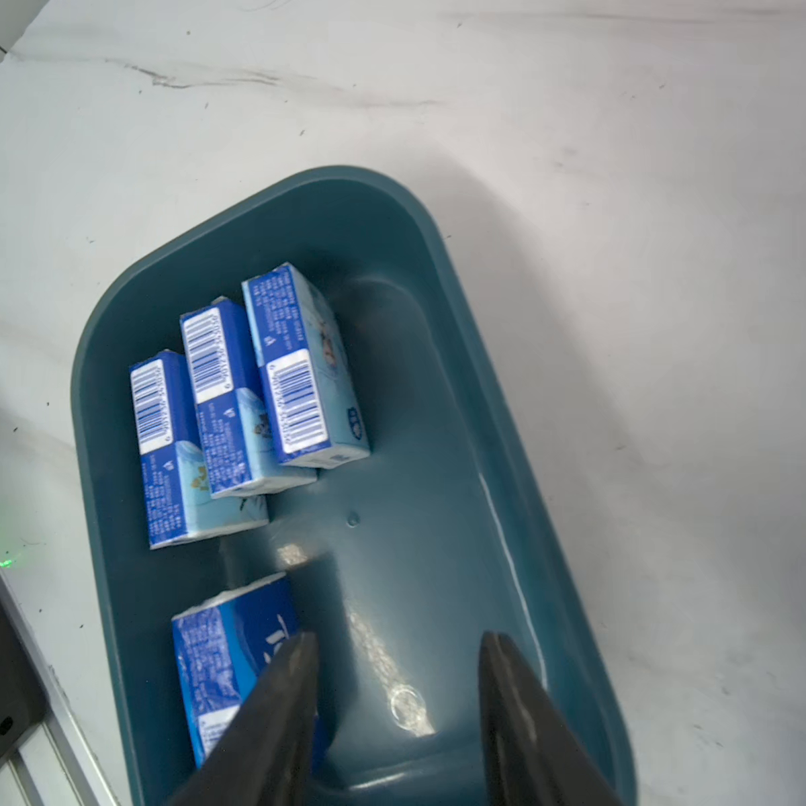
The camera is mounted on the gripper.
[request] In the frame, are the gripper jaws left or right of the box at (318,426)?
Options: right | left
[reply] right
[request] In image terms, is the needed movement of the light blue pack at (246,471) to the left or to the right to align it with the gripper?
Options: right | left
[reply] right
